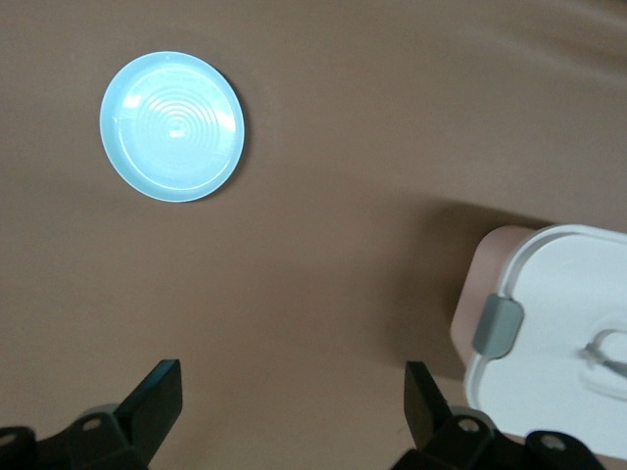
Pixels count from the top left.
Prompt: More than 40 cm wide: is that true of the blue plate? Reply YES or NO.
Response: NO.

